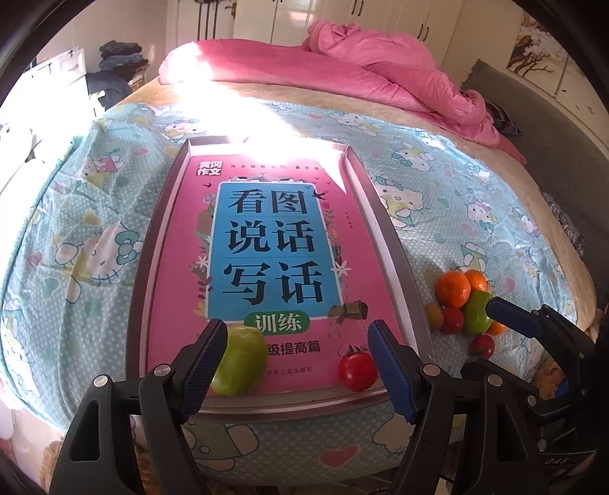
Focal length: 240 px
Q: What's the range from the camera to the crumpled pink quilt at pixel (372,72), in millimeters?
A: 604mm.
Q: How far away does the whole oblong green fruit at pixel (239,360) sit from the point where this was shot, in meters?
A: 0.124m.
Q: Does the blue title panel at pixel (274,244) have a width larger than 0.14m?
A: No.
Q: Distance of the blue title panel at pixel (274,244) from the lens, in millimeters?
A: 215mm.
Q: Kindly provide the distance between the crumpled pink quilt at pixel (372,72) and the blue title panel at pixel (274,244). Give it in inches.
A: 31.8in.
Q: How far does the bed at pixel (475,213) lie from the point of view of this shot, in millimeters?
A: 340mm.
